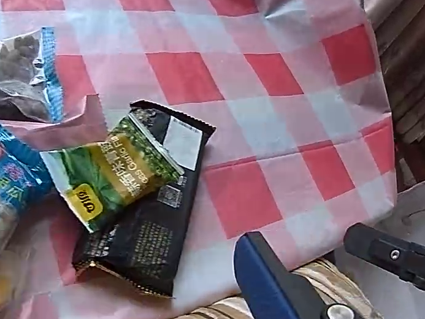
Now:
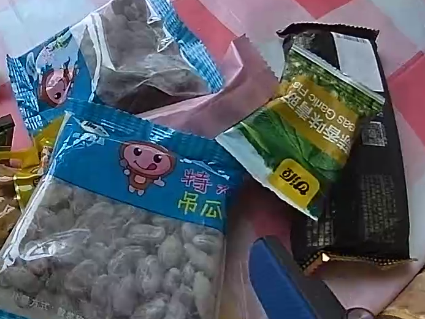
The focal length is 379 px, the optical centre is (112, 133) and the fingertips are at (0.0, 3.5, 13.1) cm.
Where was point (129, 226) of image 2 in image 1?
out of view
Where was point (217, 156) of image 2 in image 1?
[38, 166]
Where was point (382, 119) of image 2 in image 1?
[182, 188]
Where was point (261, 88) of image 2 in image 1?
[90, 133]
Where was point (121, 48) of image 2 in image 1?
[5, 72]
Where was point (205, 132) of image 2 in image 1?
[35, 146]
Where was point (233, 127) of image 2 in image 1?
[56, 150]
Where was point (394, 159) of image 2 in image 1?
[180, 220]
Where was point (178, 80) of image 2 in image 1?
[33, 107]
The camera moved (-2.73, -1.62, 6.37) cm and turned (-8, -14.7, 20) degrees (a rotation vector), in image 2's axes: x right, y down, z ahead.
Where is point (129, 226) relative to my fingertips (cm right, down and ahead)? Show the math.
Same point in image 1: out of view, so can't triangulate
Depth by eye ≈ 12.1 cm
Right of the camera = (x - centre x) × depth / focal length = (129 - 112) × 12.1 / 379 = 0.5 cm
Down from the camera = (y - centre y) × depth / focal length = (226 - 133) × 12.1 / 379 = 3.0 cm
Offset = (right, down, depth) - fingertips = (0.5, 3.0, 12.1) - (0.0, 3.5, 13.1) = (0.5, -0.5, -1.0) cm
Between the fingers? yes
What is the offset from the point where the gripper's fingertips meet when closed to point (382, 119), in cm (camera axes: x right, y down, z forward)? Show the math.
Same point in image 1: (182, 188)
Lens distortion: too large to triangulate
Depth by eye ≈ 15.0 cm
Right of the camera ≈ 13.1 cm
Down from the camera ≈ -0.7 cm
Offset = (right, down, depth) - fingertips = (13.1, -0.7, 15.0) - (0.0, 3.5, 13.1) = (13.1, -4.2, 1.9) cm
Between the fingers? no
